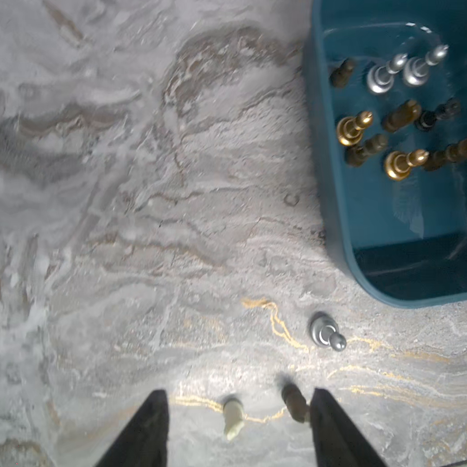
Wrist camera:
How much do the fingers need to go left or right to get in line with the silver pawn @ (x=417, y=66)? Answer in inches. right by 6.2
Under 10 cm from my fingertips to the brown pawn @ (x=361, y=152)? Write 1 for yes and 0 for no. 0
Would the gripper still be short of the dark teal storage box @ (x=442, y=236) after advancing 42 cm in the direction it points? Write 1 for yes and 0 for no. 0
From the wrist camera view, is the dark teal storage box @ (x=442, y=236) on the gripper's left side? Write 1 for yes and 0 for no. 0
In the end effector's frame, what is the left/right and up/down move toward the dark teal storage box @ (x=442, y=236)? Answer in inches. right by 7.4 and down by 1.6
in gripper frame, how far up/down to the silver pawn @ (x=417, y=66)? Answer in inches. up by 3.7
